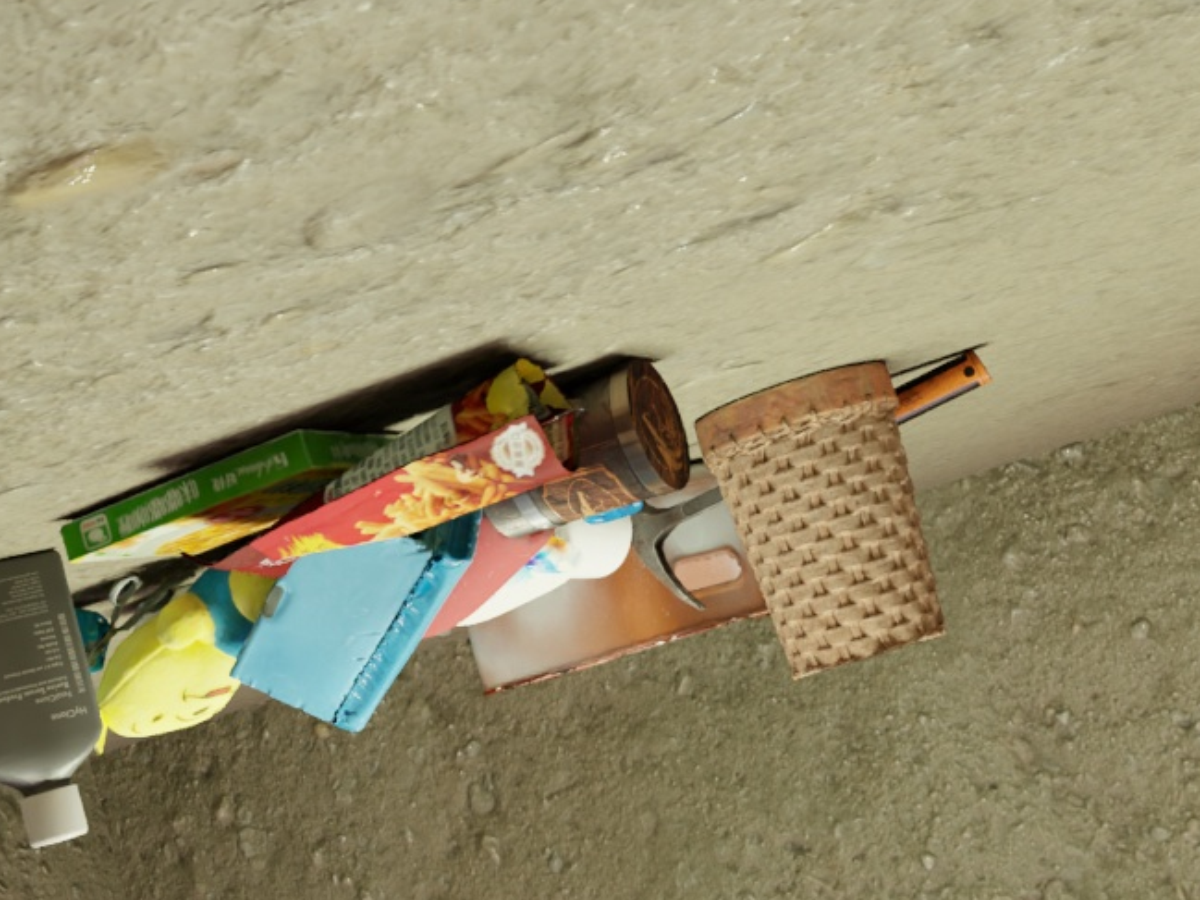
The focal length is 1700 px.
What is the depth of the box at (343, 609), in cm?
117.3
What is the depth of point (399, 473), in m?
0.884
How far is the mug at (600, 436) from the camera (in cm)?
98.6
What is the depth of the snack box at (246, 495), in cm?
98.0
